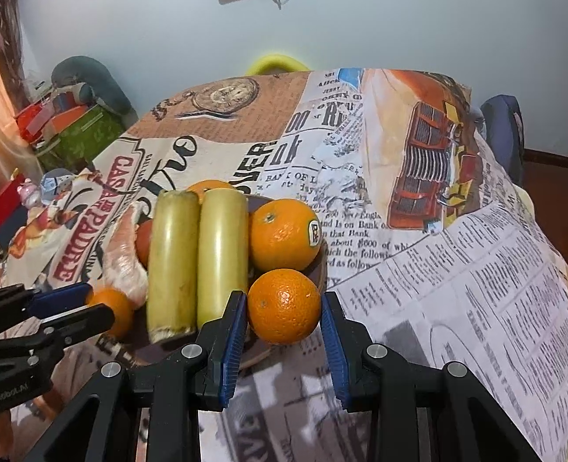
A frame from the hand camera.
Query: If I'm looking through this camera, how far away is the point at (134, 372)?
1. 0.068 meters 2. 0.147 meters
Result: 1.
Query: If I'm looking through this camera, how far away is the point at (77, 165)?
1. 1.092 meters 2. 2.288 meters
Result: 1.
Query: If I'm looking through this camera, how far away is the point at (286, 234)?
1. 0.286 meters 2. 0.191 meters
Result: 2.
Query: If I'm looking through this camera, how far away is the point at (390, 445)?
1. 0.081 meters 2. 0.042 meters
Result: 2.
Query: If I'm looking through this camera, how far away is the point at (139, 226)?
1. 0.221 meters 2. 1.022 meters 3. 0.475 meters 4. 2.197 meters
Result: 1.
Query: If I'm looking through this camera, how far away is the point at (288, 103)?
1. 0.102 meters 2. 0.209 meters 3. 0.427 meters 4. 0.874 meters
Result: 3.
